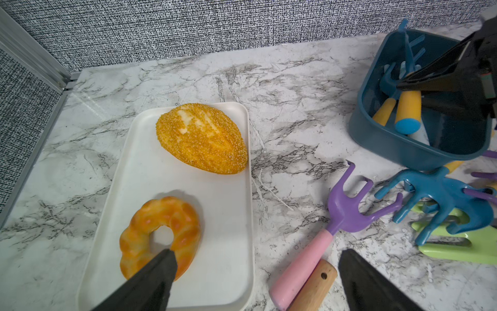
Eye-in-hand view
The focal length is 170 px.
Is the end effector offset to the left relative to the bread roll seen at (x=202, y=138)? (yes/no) no
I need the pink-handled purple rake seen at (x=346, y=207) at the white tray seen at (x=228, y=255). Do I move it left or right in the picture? left
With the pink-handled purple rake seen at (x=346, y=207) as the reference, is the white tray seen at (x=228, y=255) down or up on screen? down
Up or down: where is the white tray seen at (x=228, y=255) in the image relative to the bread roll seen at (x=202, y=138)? down
